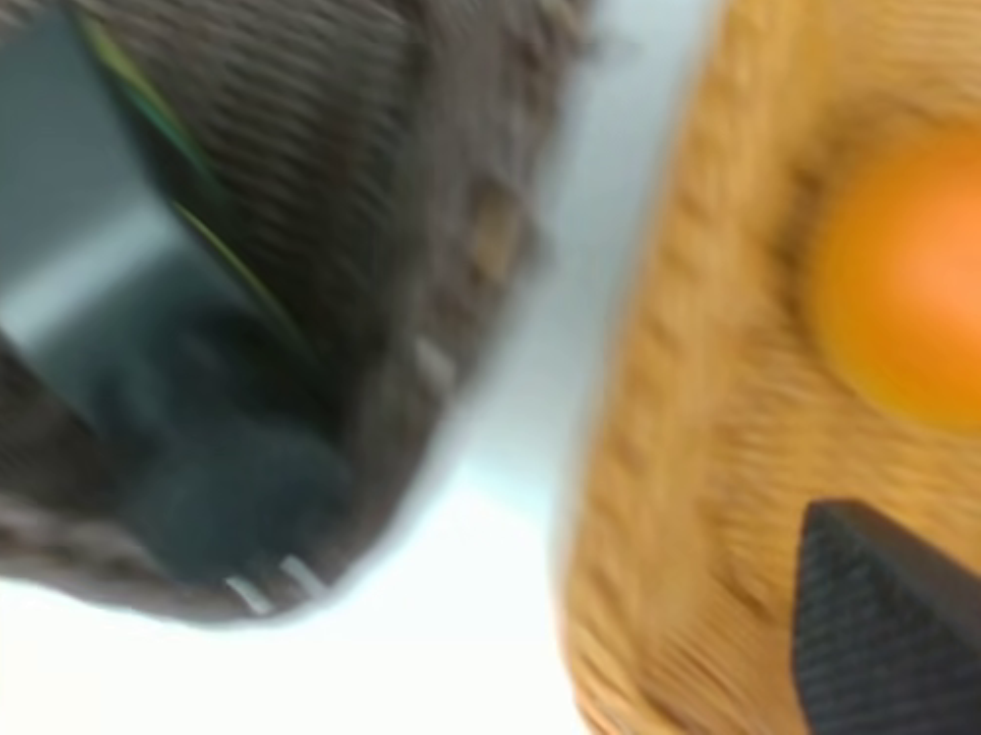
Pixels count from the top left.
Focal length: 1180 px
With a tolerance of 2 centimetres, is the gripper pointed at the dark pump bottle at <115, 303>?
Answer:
No
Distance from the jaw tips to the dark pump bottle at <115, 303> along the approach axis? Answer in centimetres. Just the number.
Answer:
9.7
